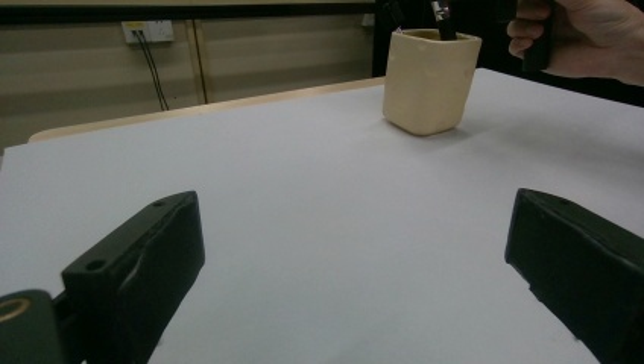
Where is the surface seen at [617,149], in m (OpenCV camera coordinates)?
(0.346, -0.039, 0.384)

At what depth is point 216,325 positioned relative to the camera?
0.593ft

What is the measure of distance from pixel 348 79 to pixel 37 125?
1416mm

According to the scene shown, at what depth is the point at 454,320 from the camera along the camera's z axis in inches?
7.37

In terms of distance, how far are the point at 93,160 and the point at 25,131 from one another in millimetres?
1202

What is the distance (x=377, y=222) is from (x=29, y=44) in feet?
4.54

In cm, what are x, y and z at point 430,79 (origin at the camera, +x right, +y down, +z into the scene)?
(11.6, -11.1, 35.3)

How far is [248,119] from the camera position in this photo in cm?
42.6

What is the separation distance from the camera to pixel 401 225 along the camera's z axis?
0.26 meters

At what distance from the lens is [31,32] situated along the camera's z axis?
1.07 m

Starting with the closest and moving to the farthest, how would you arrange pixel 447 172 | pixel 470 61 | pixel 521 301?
pixel 521 301, pixel 447 172, pixel 470 61

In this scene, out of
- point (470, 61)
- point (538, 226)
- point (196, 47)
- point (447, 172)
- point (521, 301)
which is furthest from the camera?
point (196, 47)

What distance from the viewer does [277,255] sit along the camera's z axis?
22.6 centimetres

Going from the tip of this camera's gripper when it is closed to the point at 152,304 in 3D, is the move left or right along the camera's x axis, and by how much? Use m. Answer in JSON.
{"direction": "left", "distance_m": 0.044}

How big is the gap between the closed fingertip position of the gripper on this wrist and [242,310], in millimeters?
115

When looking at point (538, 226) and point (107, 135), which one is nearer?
point (538, 226)

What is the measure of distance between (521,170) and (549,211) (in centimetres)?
29.4

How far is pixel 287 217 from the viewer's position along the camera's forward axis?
10.30 inches

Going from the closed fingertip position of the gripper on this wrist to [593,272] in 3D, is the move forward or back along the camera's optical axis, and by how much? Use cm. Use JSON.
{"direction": "back", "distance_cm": 4.3}

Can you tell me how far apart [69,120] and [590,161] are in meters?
1.53

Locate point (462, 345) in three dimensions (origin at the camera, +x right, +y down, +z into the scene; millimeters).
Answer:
(75, 87, 175)

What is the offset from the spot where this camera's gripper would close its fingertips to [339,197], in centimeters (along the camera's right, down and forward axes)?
(0.5, 0.6, 17.3)

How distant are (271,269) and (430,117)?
26.2 centimetres

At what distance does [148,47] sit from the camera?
126.8 centimetres

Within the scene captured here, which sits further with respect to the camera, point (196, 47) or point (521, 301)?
point (196, 47)

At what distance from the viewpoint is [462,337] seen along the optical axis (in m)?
0.18

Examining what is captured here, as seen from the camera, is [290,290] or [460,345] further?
[290,290]
